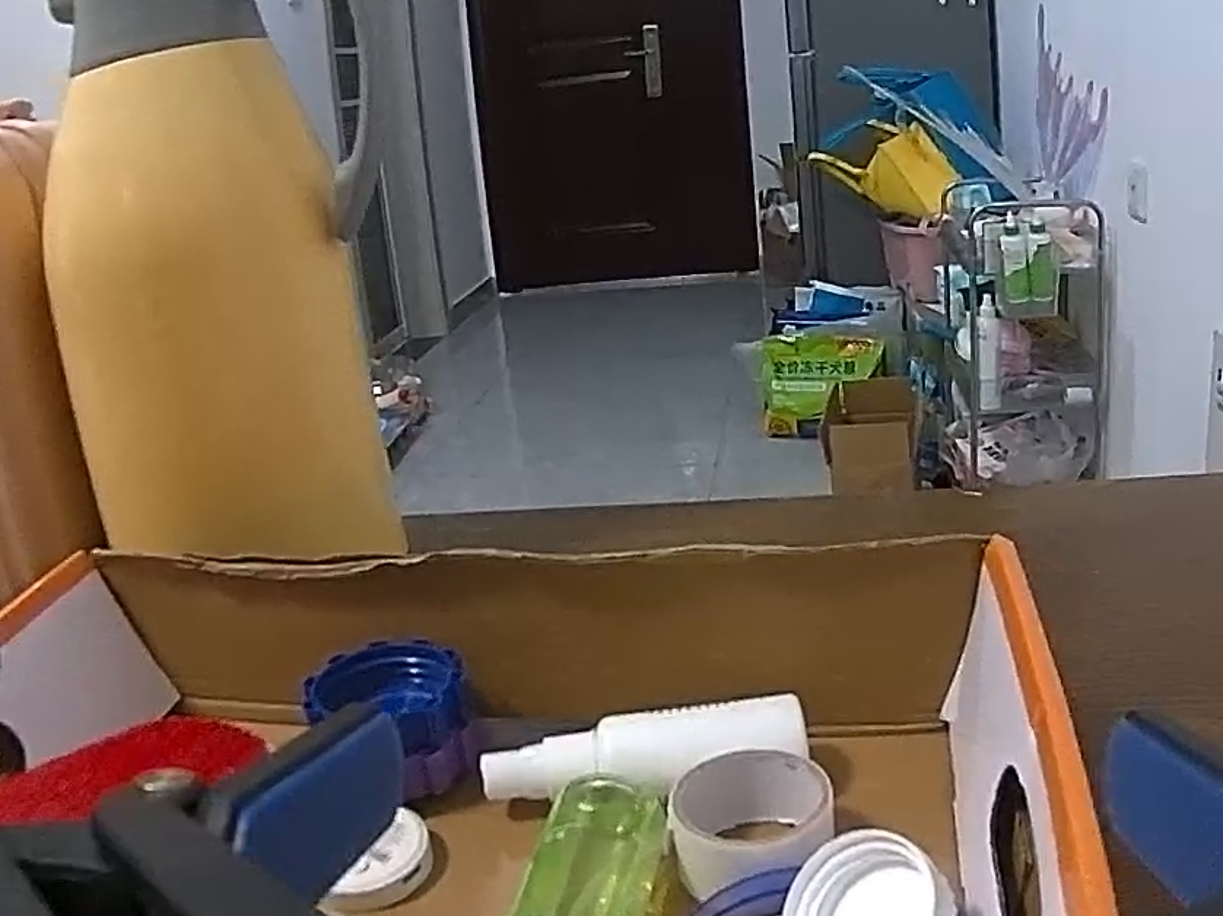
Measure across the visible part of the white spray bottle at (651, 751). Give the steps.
True span ≈ 9.6 cm
Endpoints: (481, 773), (805, 732)
Span in the image = √((805 - 481)² + (773 - 732)²) = 327 px
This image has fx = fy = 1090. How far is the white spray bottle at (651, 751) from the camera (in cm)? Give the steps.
Distance from the camera = focal length · true span / span in the image = 1090 · 9.6 / 327 = 32.0 cm
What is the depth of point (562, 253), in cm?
454.2
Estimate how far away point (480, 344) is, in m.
3.959
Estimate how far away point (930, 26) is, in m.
2.695
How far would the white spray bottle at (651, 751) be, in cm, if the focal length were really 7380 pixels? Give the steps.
Distance from the camera = focal length · true span / span in the image = 7380 · 9.6 / 327 = 216.7 cm
